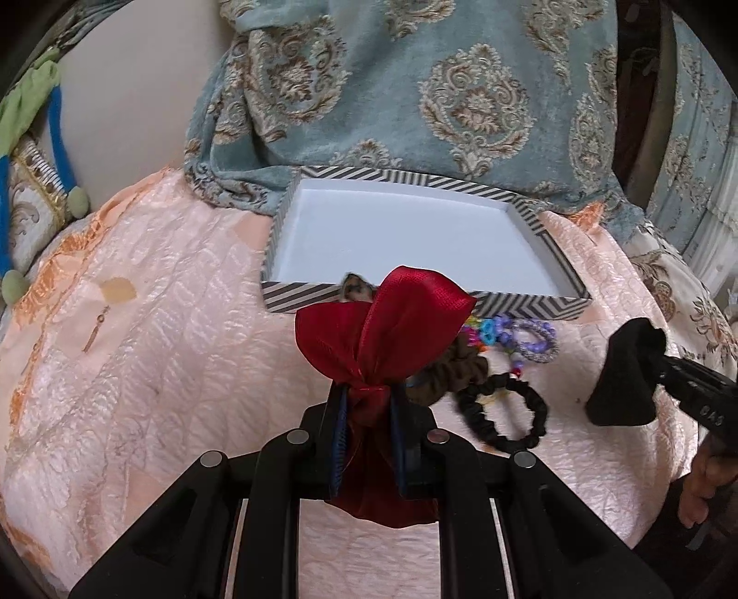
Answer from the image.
<question>How far apart are the blue patterned drape located at (438, 92) and the red satin bow located at (383, 331) in real space, point to point?</question>
<answer>43.5cm</answer>
<question>I want to know how far the brown scrunchie located at (461, 372) is from the camera.</question>
<answer>16.8cm</answer>
<question>Report the depth value at the spot at (474, 124).</question>
<answer>37.3cm</answer>
